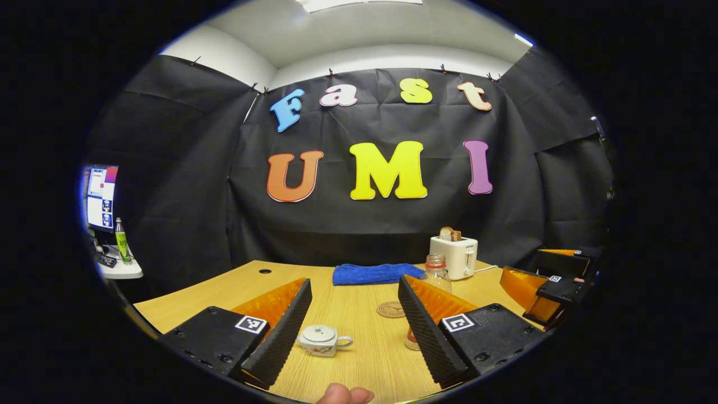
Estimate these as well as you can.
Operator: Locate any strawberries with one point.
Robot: Not in view
Operator: Point to a coaster, then give the depth in millimeters.
Robot: [390, 308], 359 millimeters
Operator: What's the depth of the point at [240, 318] in this frame?
Robot: 57 millimeters
Operator: What depth would a depth sensor at the camera report for the point at [236, 205]?
Robot: 756 millimeters
